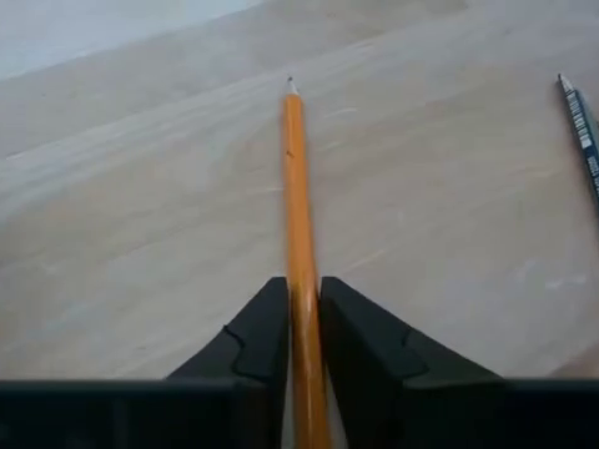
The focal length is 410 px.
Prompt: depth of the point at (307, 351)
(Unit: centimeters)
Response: I'd say 8.8 centimeters.

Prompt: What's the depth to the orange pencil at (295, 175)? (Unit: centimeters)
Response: Looks like 11.5 centimeters.

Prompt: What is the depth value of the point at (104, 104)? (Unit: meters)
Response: About 0.132 meters from the camera.

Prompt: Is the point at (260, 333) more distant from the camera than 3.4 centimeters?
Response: Yes

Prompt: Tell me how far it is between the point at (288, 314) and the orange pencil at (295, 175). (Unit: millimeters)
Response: ~43 millimeters

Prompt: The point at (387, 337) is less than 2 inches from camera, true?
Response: No

